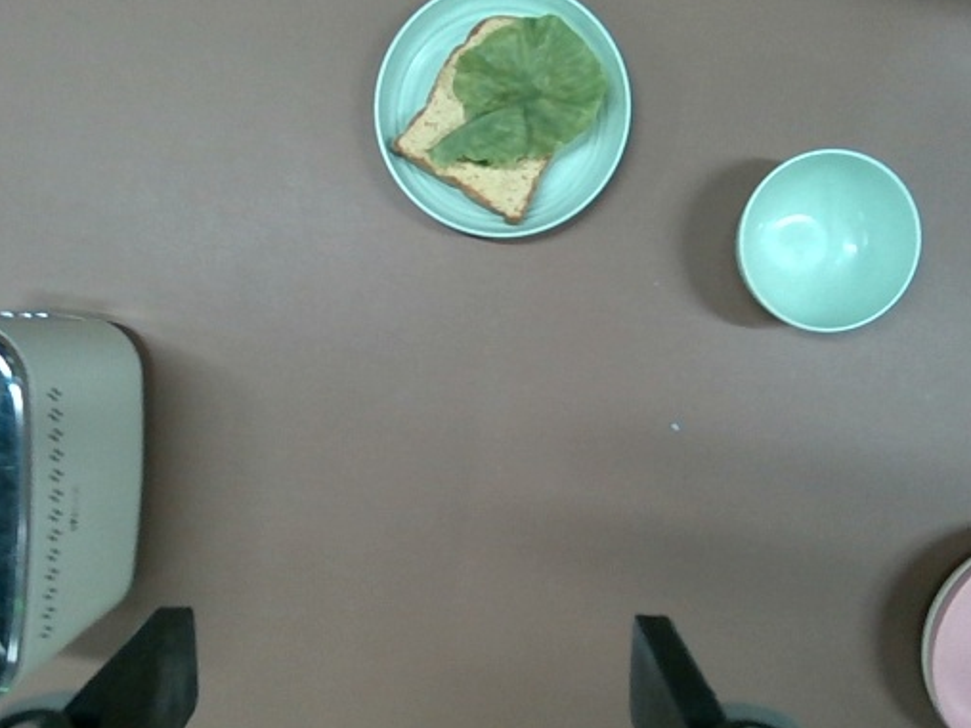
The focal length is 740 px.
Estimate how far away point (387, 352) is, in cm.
61.6
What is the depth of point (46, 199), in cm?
61.4
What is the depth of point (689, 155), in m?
0.603
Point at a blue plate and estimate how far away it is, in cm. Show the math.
Location: (580, 171)
Opposite edges: (375, 107), (629, 107)
Size in the image = 629 - 375 = 254 px
Physical size ~ 20.3 cm
Distance from the camera = focal length * physical size / size in the image = 740 * 20.3 / 254 = 59.1 cm
